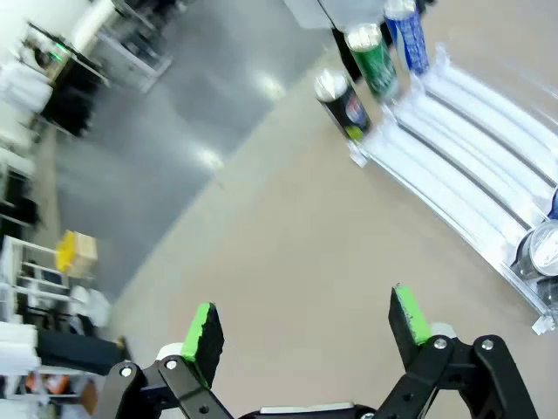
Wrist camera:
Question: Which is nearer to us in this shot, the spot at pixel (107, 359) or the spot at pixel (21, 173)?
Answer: spot at pixel (107, 359)

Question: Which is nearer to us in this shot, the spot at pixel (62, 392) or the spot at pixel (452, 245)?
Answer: spot at pixel (452, 245)

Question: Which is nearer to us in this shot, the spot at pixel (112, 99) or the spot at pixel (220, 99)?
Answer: spot at pixel (220, 99)

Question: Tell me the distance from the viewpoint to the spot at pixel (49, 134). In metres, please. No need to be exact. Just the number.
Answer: 4.5

